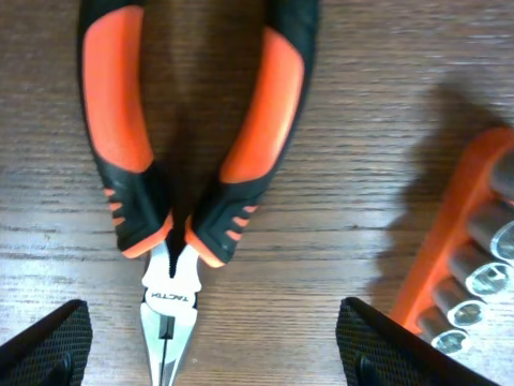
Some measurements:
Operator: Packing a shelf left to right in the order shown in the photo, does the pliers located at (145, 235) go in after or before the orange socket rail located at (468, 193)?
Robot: before
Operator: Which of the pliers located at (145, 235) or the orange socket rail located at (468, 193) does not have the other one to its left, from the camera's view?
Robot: the pliers
